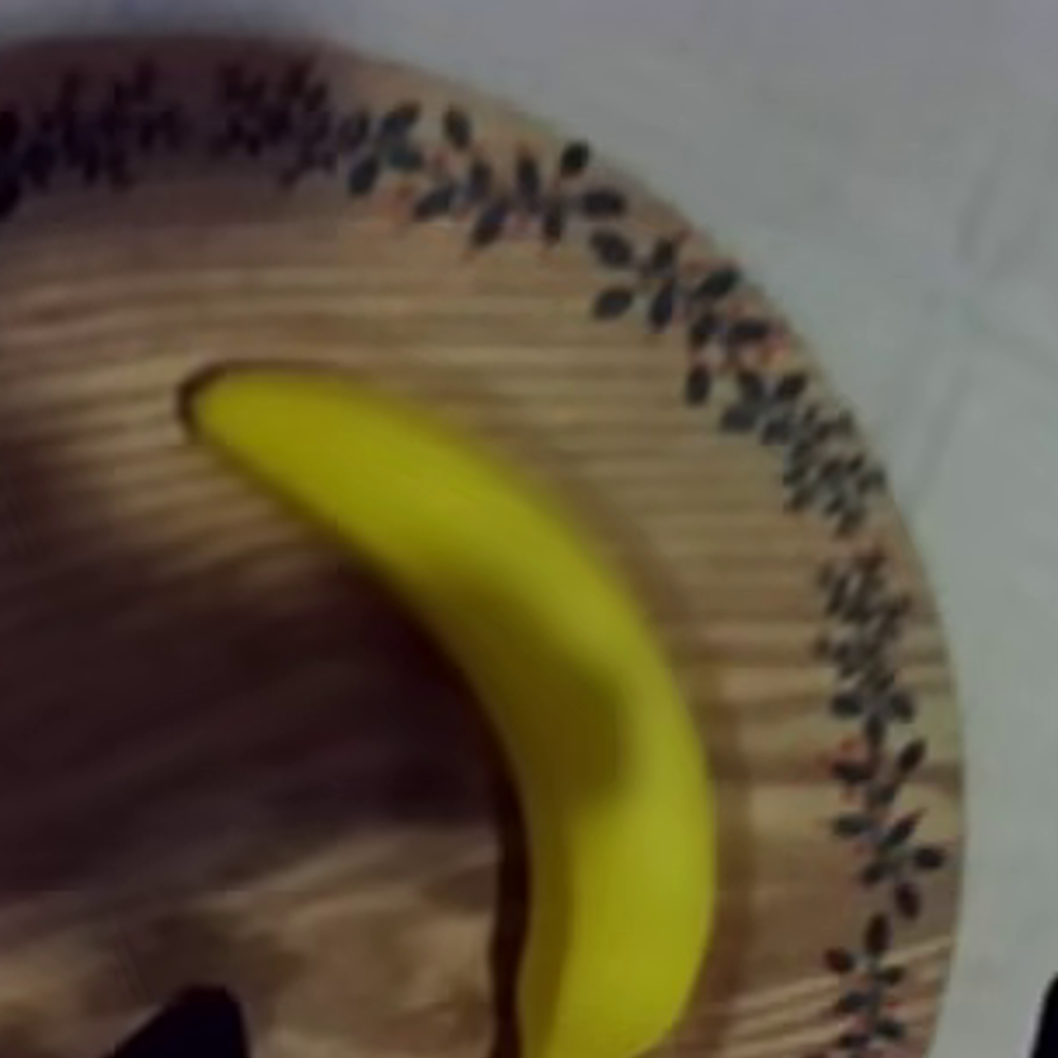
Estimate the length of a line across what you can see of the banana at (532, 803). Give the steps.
Real size ~ 13.7 cm
Opposite edges: (367, 386), (633, 1056)
Apparent size = sqrt((633 - 367)**2 + (1056 - 386)**2) = 721 px
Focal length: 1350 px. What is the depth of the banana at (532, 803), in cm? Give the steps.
Distance from the camera = focal length * real size / apparent size = 1350 * 13.7 / 721 = 25.7 cm
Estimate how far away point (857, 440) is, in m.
0.28
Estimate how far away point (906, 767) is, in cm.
28.5
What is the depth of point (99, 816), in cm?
23.5
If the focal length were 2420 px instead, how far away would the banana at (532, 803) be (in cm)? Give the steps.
Distance from the camera = focal length * real size / apparent size = 2420 * 13.7 / 721 = 46.0 cm
